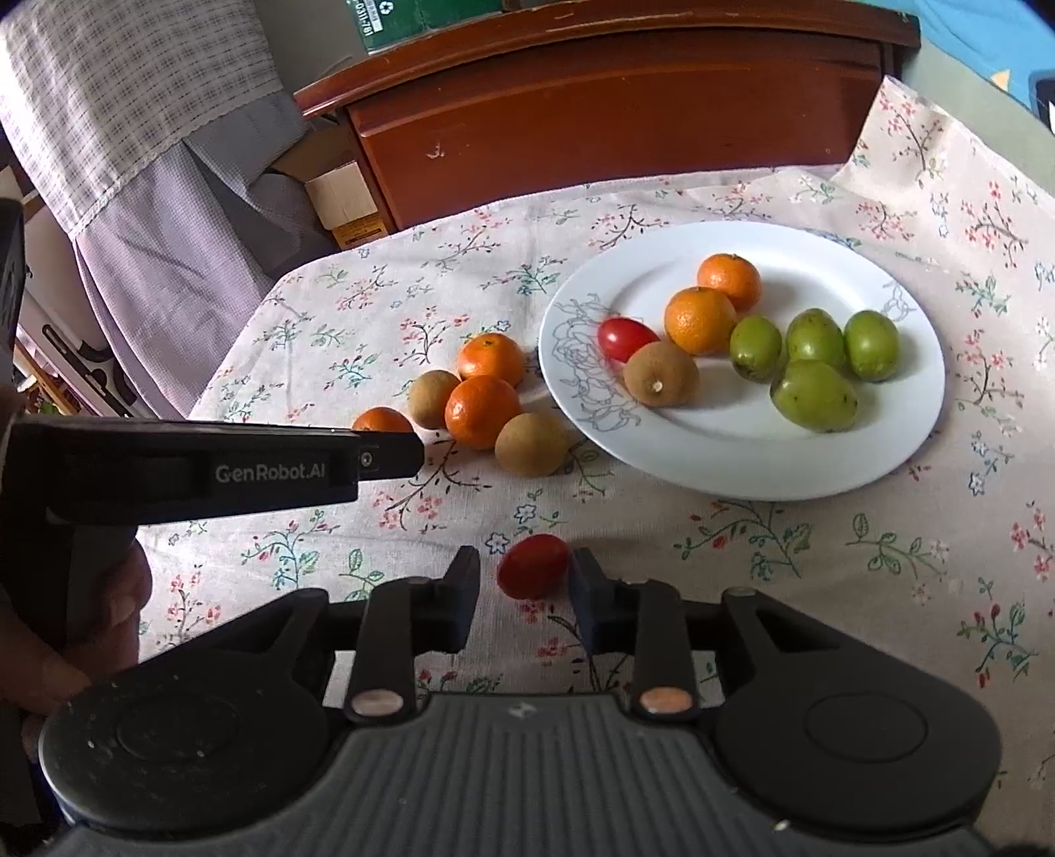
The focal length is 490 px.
### gripper aperture needed for the brown kiwi near (x=661, y=376)?
~3 cm

### Distance of the white plate near (x=726, y=444) relative to the brown kiwi near (x=661, y=376)?
~4 cm

### From the camera, how far is the brown kiwi near (x=661, y=376)?
~19 cm

